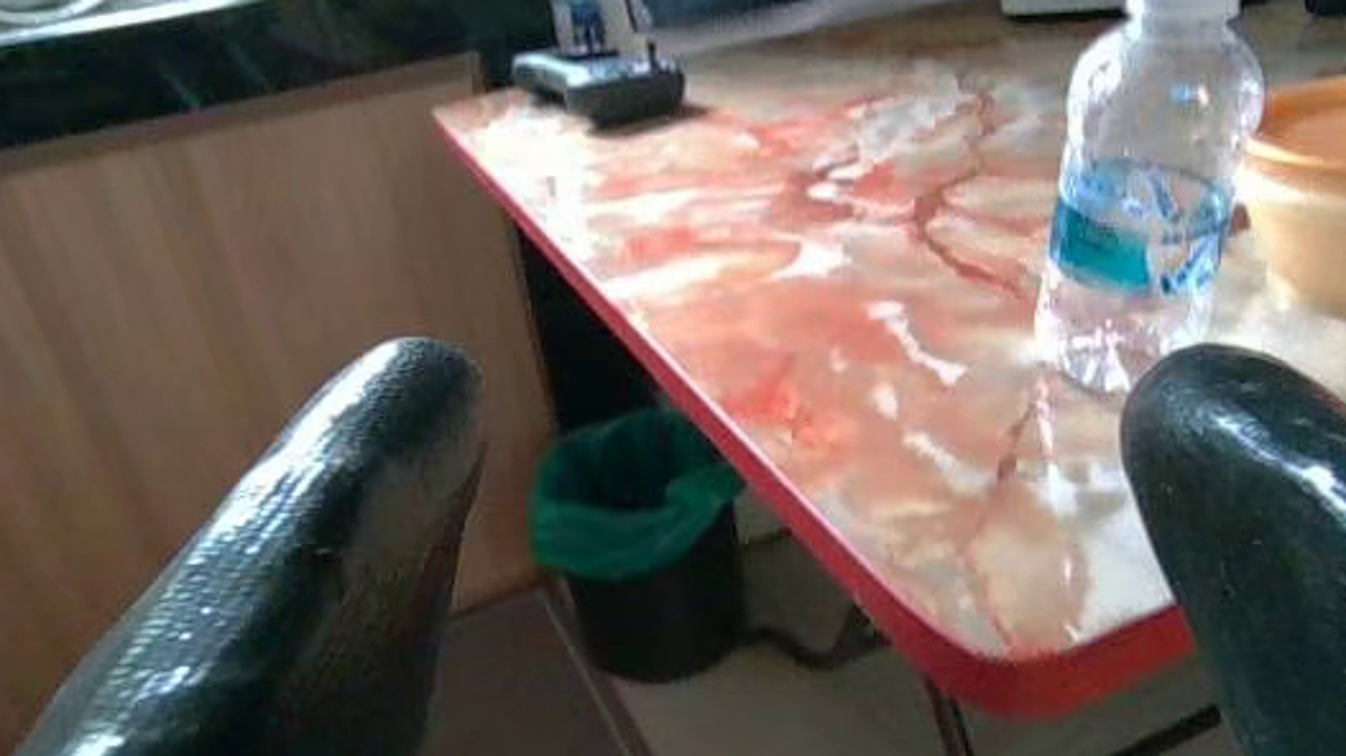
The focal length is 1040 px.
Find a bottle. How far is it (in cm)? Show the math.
Pixel: (1165, 103)
Edges: (1066, 149), (1233, 177)
Size in pixels = √((1233 - 1066)² + (177 - 149)²) = 169 px
Physical size ≈ 4.6 cm
Depth = focal length × physical size / size in pixels = 1040 × 4.6 / 169 = 28.3 cm
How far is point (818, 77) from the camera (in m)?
0.821
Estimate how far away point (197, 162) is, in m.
1.030
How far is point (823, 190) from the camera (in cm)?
54.6
